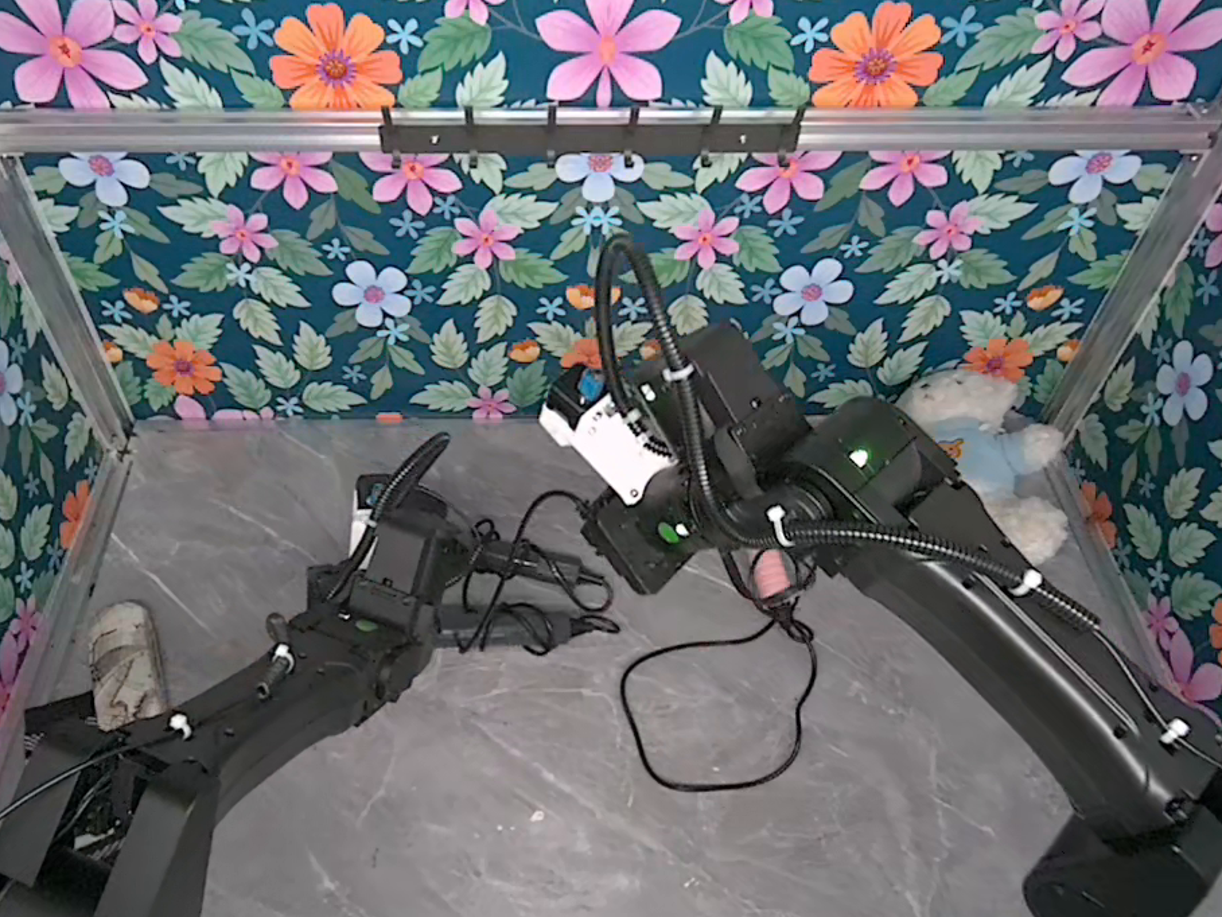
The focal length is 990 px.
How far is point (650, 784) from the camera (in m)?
0.927
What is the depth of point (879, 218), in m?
1.048
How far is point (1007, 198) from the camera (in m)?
1.027
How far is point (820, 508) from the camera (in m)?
0.483
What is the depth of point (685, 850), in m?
0.894
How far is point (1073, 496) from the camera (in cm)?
121.5
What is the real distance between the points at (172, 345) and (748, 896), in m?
0.874
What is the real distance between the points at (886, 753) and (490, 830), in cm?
38.9
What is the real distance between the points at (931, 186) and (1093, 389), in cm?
36.5
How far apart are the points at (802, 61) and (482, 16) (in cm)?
29.9
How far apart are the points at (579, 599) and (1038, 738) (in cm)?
60.9
